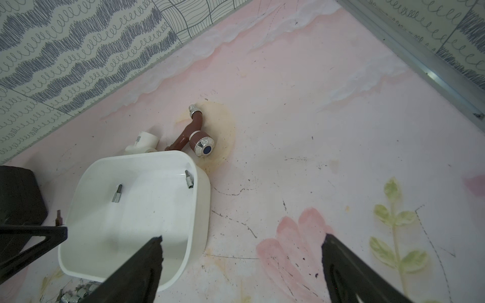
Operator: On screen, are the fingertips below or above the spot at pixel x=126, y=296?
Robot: Above.
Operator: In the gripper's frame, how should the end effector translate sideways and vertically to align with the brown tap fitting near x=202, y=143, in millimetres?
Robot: Left: 64 mm and down: 32 mm.
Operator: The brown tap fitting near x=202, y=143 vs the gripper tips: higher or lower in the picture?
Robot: Higher.
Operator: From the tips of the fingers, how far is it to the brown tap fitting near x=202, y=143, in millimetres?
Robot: Roughly 205 mm.
